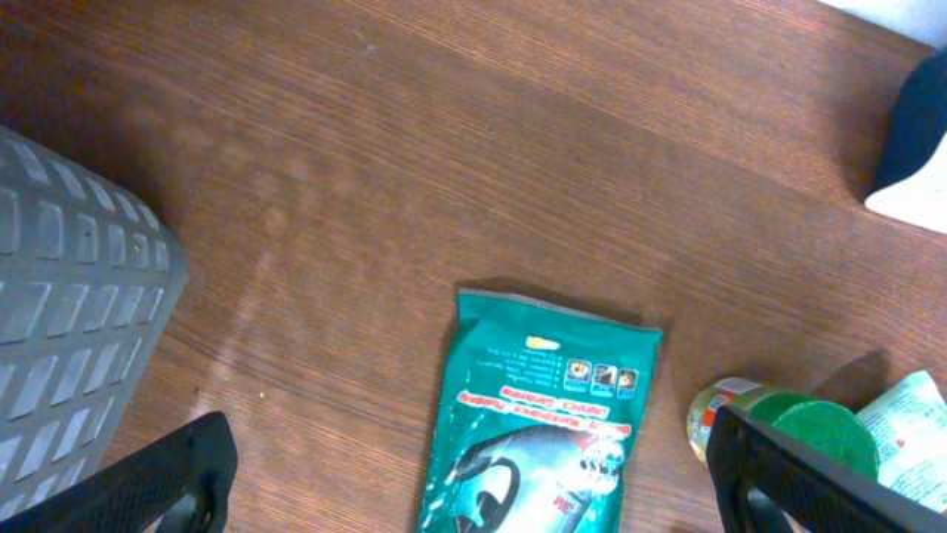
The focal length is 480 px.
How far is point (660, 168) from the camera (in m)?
0.353
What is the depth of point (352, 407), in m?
0.327
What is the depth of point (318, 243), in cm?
33.6
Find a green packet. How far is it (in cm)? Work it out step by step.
Pixel: (551, 364)
Endpoints: (440, 407), (632, 443)
Span in pixels = √((632 - 440)² + (443 - 407)²) = 195 px
Physical span ≈ 12.8 cm
Distance = focal length · physical span / span in pixels = 480 · 12.8 / 195 = 31.5 cm
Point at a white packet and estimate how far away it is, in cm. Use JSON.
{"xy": [906, 416], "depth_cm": 31.6}
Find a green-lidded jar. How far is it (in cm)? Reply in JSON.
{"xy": [807, 416], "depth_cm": 25.6}
